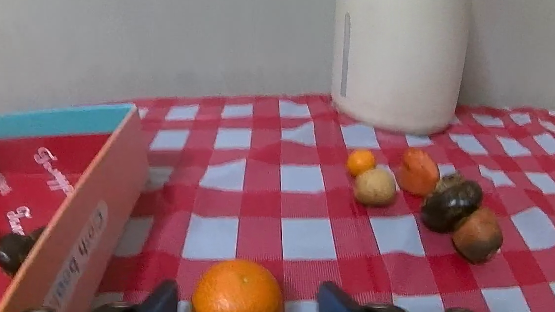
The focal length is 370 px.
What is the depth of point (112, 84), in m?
0.447
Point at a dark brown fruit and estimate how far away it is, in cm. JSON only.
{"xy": [479, 234], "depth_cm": 17.3}
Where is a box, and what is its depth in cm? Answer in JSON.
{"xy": [69, 171], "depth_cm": 27.2}
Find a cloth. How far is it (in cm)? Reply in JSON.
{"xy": [249, 178], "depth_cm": 26.4}
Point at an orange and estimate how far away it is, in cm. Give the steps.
Location: (236, 300)
Edges: (191, 304), (283, 304)
Size in pixels = 283 - 191 = 92 px
Actual size ≈ 3.8 cm
Distance = focal length · actual size / size in pixels = 370 · 3.8 / 92 = 15.3 cm
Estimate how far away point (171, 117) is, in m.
0.357
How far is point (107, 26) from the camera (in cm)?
40.1
